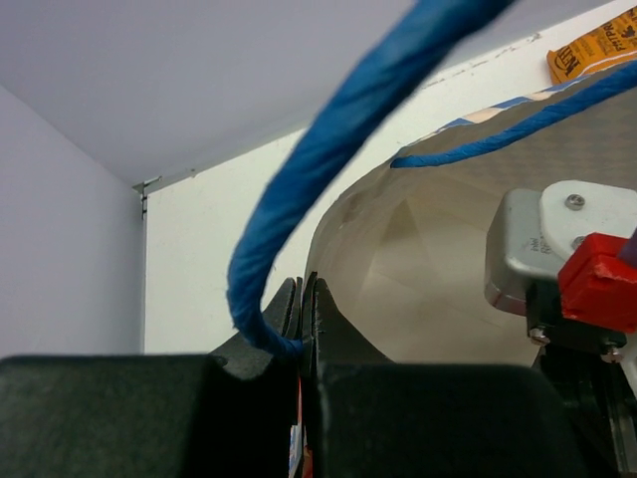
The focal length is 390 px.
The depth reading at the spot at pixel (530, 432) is 3.1 cm.
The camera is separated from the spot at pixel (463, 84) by 55.1 cm.
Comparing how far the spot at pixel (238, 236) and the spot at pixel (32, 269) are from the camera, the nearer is the spot at pixel (32, 269).
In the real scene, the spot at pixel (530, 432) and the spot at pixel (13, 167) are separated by 60.7 cm, point to point.
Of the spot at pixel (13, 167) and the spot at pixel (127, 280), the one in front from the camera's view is the spot at pixel (13, 167).
